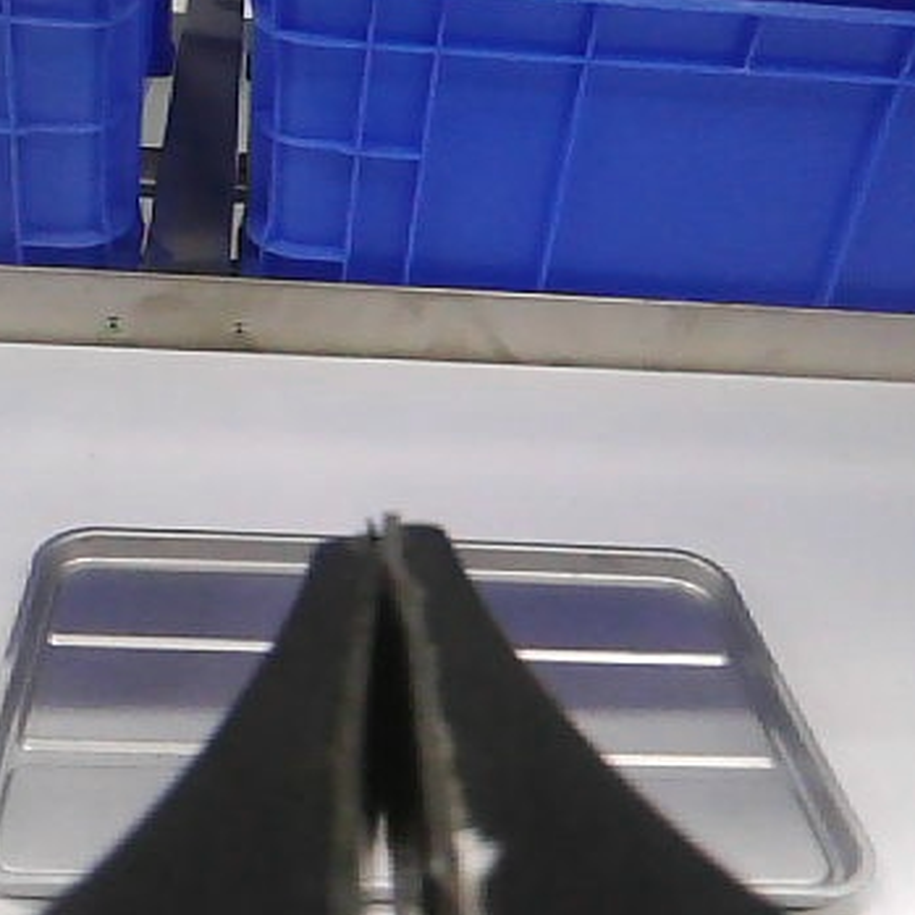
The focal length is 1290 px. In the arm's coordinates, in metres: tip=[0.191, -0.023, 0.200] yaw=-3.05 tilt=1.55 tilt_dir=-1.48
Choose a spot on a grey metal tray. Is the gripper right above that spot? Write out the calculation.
Grey metal tray: pixel (184, 714)
Going straight down, the gripper lands: below the image
Gap right in the image: about -0.046 m
Gap up in the image: about 0.206 m
Image right, in the arm's axes = (cos(yaw), sin(yaw)) = (cos(-3.05), sin(-3.05)) = (-0.996, -0.091)
Image up, in the arm's axes = (-sin(yaw), cos(yaw)) = (0.091, -0.996)
Move = gap right * image right + gap up * image up = -0.046 * (-0.996, -0.091) + 0.206 * (0.091, -0.996) = (0.065, -0.201) m
Target = tip + move = (0.191, -0.023) + (0.065, -0.201) = (0.256, -0.224) m
Length of the move = sqrt(0.065^2 + (-0.201)^2) = 0.211 m
Lined up (within 0.02 m)? 0.211 >= 0.02, so no
